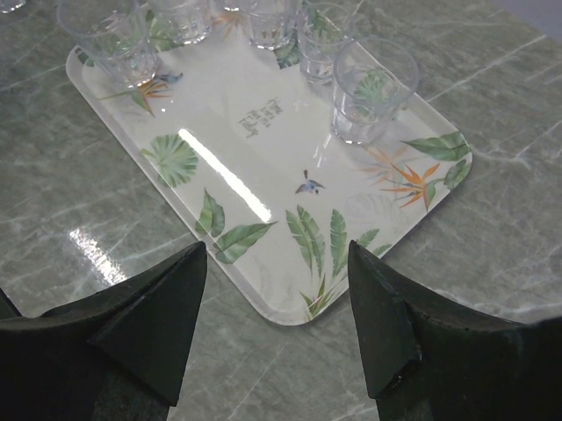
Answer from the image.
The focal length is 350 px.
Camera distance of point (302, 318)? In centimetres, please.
33.7 cm

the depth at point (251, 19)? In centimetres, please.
46.7 cm

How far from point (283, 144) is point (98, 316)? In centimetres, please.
34.9 cm

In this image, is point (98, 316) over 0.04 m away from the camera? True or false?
true

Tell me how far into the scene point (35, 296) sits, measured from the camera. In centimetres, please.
35.4 cm

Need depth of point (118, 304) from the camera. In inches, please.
3.2 in

